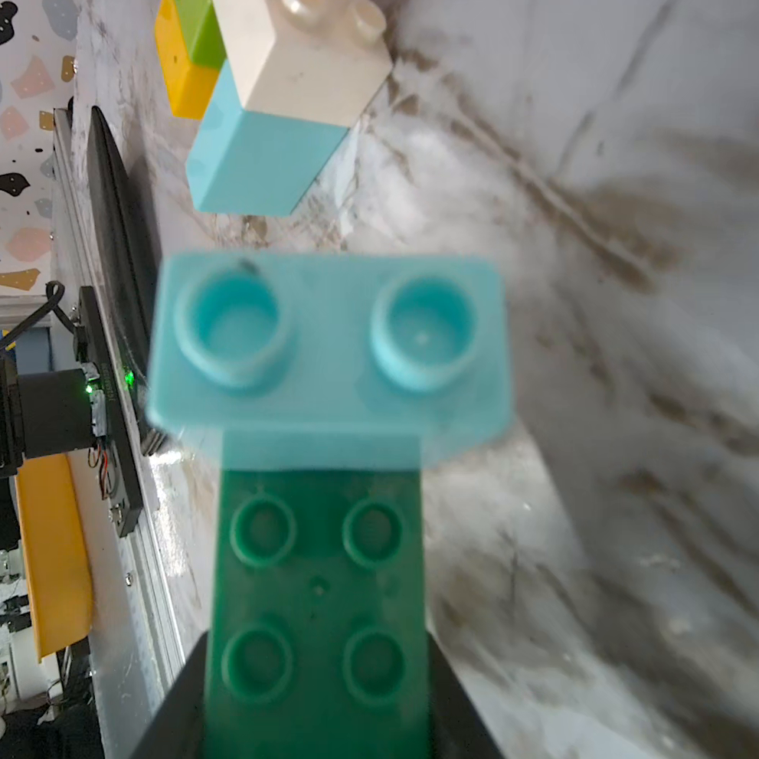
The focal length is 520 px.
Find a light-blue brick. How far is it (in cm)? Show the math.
Position in the image: (259, 158)
Edges: (200, 127), (306, 188)
Size in the image = √((306 - 200)² + (188 - 127)²) = 122 px
Physical size ≈ 3.3 cm
Distance from the camera = focal length × physical size / size in the image = 520 × 3.3 / 122 = 14.1 cm
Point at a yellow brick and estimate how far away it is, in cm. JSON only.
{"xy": [187, 77], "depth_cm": 14.5}
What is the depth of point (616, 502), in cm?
8.5
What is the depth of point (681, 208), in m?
0.07
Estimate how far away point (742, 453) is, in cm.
7.0
